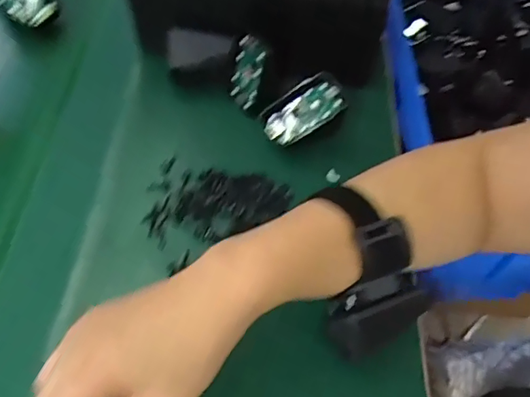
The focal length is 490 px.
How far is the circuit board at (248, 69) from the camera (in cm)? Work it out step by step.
Edge pixels: (255, 36), (238, 107)
Real size ≈ 6.4 cm
Apparent size = √((255 − 238)² + (107 − 36)²) = 73 px
Distance = focal length × real size / apparent size = 490 × 6.4 / 73 = 43.0 cm
